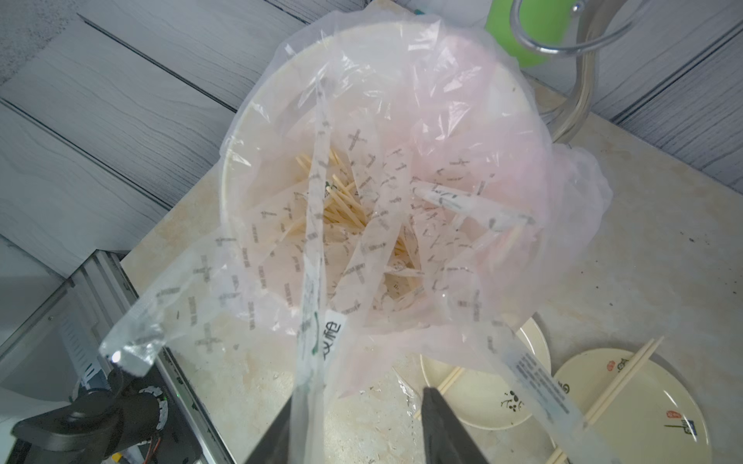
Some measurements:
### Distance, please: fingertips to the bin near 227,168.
0.145 m

